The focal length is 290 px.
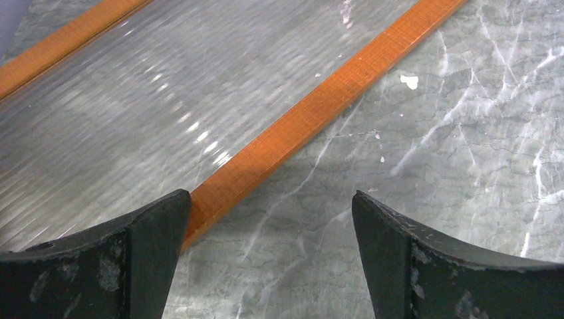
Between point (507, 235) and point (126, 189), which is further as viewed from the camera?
point (126, 189)

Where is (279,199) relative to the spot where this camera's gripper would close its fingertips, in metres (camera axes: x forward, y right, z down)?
(0.026, 0.005, 0.006)

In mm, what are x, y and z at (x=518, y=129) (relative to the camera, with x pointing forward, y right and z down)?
(177, 148, -20)

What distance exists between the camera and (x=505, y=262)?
0.060m

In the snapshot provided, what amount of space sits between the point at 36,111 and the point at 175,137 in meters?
0.112

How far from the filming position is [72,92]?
214 mm

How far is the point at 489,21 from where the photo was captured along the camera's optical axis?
20.7 cm

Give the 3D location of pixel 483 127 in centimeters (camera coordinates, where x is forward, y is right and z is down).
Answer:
(18.0, 12.8, -2.1)

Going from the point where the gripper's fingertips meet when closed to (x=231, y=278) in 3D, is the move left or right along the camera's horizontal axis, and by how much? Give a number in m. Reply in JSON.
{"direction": "left", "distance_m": 0.022}

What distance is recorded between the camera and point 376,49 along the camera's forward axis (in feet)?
0.587

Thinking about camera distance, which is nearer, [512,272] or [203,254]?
[512,272]

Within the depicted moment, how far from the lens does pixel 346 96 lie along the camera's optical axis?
170 mm

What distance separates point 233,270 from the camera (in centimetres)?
16.3

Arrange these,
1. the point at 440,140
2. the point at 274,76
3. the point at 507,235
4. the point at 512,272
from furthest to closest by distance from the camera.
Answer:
the point at 274,76, the point at 440,140, the point at 507,235, the point at 512,272

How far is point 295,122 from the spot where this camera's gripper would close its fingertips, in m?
0.047

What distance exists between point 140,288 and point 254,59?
0.545 feet

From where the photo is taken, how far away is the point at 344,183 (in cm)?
17.5

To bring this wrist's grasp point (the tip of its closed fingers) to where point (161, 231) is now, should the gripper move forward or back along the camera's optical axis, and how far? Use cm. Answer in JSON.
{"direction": "back", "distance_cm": 3.5}

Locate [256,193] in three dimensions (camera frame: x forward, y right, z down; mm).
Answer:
(177, -15, 20)

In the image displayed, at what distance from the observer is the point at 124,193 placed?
184 millimetres

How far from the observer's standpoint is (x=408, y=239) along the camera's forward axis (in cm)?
8.4

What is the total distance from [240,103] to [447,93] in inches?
5.51

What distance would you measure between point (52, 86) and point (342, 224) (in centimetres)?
23.6

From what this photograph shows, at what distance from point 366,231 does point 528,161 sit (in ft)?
0.411

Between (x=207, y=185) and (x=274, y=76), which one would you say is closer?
(x=207, y=185)

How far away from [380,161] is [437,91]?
0.065 metres

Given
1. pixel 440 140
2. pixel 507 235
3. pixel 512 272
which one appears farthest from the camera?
pixel 440 140
